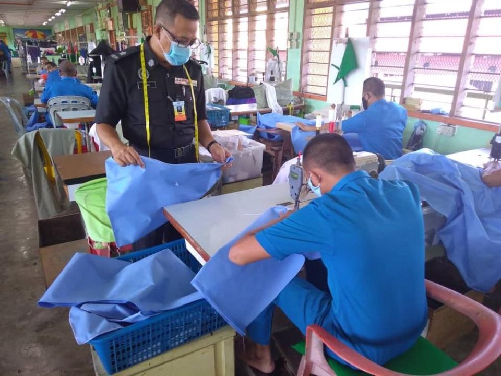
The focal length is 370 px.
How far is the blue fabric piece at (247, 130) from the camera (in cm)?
477.3
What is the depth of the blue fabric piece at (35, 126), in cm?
479.7
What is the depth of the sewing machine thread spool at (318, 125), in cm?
236.5
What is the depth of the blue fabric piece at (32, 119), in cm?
496.1
